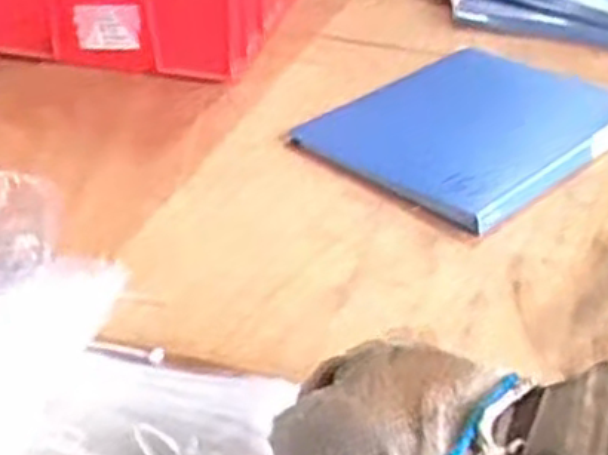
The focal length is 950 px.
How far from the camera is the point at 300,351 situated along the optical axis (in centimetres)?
70.7

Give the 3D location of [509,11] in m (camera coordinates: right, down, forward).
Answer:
(0.265, -0.280, 1.217)

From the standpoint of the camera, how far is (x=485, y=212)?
0.835m

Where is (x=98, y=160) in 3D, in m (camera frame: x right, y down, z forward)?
(-0.191, -0.062, 0.917)

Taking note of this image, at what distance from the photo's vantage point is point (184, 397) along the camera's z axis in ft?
2.160

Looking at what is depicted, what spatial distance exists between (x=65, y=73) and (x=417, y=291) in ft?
1.699

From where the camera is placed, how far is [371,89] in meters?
1.084

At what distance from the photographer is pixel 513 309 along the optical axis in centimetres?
73.5

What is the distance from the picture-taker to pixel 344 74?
1.106 m

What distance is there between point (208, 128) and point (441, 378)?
53.8 centimetres

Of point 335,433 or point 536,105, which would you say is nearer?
point 335,433

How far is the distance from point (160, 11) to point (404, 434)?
2.240 feet

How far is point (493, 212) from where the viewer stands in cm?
83.8

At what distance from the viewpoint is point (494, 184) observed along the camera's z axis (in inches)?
34.42

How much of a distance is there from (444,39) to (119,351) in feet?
2.171

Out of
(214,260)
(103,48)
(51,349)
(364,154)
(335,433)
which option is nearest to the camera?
(335,433)

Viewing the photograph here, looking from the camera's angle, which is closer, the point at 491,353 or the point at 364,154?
the point at 491,353

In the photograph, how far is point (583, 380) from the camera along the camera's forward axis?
1.571 feet

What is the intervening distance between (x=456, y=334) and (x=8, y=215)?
360mm

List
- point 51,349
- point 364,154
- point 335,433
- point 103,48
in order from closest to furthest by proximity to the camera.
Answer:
point 335,433 < point 51,349 < point 364,154 < point 103,48

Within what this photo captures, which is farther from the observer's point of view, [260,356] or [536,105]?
[536,105]

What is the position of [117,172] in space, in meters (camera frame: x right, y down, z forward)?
(-0.170, -0.050, 0.900)

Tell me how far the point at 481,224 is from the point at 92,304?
1.079 ft
